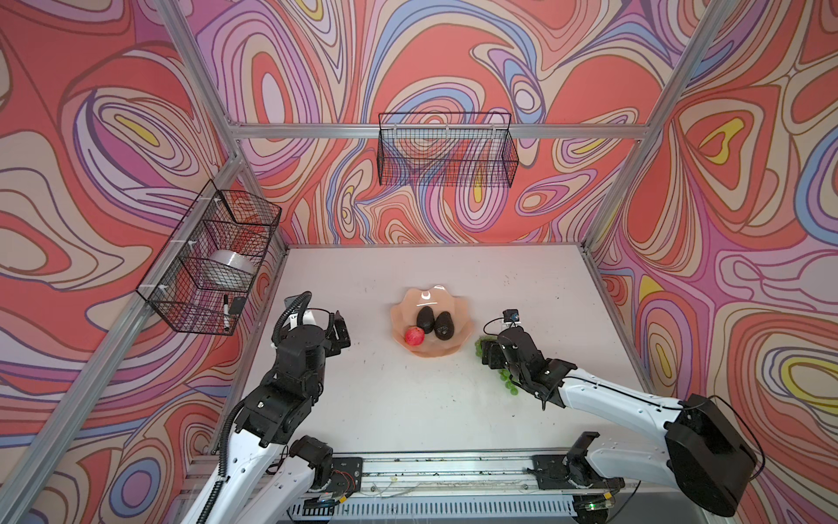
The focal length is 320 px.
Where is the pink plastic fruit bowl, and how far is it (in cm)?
(434, 321), 97.5 cm
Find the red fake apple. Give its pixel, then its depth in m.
(414, 336), 0.917 m
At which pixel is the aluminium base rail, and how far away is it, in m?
(494, 479), 0.750 m
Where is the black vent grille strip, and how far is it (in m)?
(534, 507), 0.712 m
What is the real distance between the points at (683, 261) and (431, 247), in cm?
78.4
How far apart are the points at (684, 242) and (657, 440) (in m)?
0.583
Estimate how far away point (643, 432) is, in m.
0.484
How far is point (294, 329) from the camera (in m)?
0.518
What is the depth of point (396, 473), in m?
0.763
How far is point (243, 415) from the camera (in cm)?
46.7
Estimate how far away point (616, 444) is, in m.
0.604
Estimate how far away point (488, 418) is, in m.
0.836
